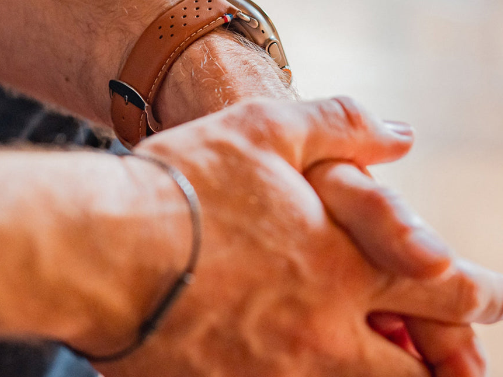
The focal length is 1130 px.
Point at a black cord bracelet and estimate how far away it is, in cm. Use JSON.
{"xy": [180, 279], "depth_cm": 33.3}
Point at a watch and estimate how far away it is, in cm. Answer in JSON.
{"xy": [174, 44], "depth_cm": 43.7}
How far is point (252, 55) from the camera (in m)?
0.44
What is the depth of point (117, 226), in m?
0.33
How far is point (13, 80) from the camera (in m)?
0.48
